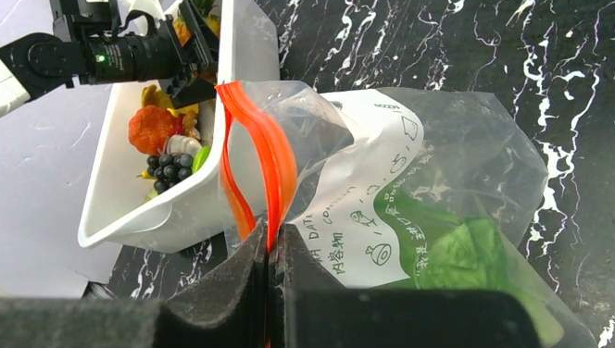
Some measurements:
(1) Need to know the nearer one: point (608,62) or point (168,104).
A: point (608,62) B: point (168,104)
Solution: A: point (608,62)
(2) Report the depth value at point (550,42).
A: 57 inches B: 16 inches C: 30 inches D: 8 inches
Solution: B: 16 inches
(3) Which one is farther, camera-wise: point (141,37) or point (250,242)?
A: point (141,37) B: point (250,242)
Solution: A: point (141,37)
